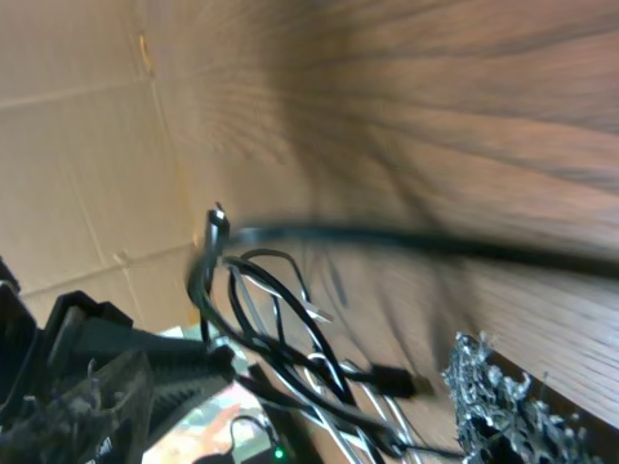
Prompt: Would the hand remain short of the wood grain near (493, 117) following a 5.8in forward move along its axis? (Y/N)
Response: N

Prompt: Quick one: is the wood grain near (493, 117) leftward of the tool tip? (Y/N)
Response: N

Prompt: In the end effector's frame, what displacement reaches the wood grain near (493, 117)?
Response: right 2.5in, then up 1.9in, then forward 2.4in

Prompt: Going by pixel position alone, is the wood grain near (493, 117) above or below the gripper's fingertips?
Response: above

